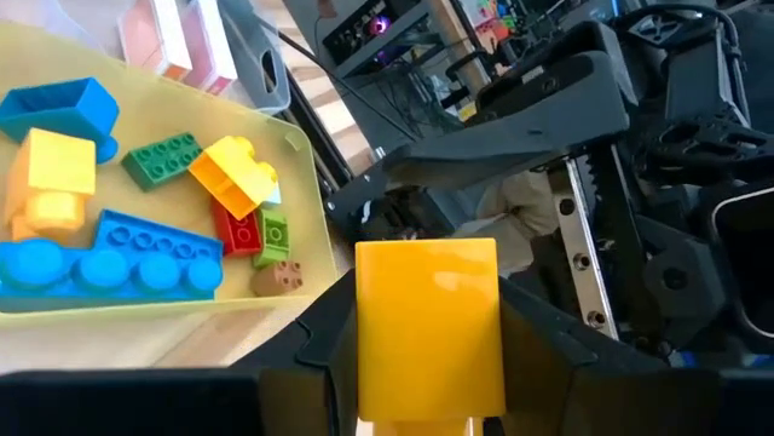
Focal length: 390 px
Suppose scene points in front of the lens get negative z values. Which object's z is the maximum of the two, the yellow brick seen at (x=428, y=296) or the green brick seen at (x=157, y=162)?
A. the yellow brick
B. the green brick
A. the yellow brick
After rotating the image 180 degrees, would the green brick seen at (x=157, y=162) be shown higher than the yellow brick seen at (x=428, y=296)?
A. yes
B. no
B. no
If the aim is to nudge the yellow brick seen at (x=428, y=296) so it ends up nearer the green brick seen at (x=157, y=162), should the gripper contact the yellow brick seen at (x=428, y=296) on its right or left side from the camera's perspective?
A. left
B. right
B. right
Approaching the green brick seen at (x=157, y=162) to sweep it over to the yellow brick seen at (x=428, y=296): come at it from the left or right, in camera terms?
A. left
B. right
A. left
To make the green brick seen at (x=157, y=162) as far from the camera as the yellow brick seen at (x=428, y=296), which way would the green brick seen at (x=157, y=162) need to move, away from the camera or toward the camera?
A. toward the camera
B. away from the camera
A. toward the camera
